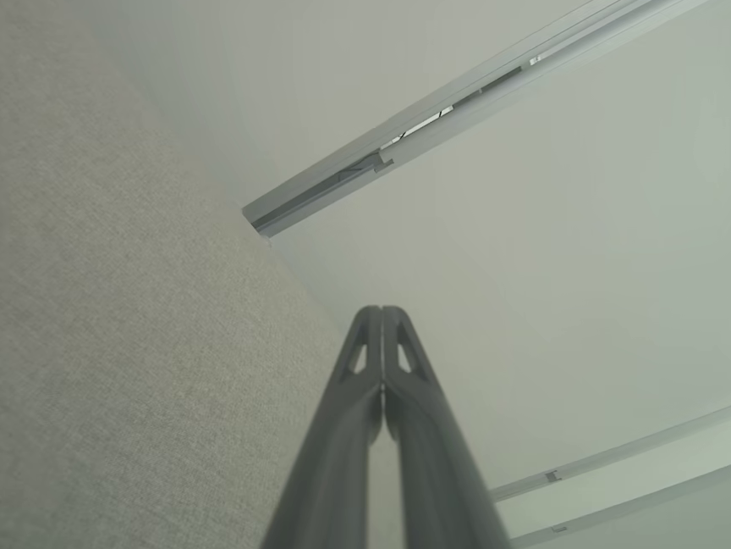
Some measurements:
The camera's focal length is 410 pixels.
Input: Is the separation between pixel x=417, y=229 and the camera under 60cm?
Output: no
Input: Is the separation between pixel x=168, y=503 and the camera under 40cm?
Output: yes
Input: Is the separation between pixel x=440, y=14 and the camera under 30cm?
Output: no
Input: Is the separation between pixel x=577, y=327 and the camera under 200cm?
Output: yes
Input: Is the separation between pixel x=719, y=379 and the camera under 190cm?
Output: yes
